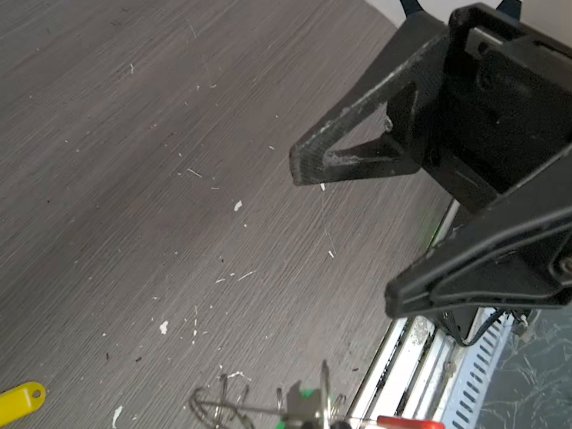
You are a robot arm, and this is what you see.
Tell me the distance from the viewpoint to pixel x=79, y=213. (Unit: cm) Just the number. 40.0
What's the distance between pixel x=79, y=213 and the yellow tag at x=8, y=406 in cm? Just the number. 16.0
From where the camera is, is pixel x=457, y=111 the more distant one compared to the yellow tag at x=8, y=406? Return a boolean. False
Please give distance of pixel x=377, y=100 from pixel x=501, y=50. (Unit: cm) Just the number. 4.6
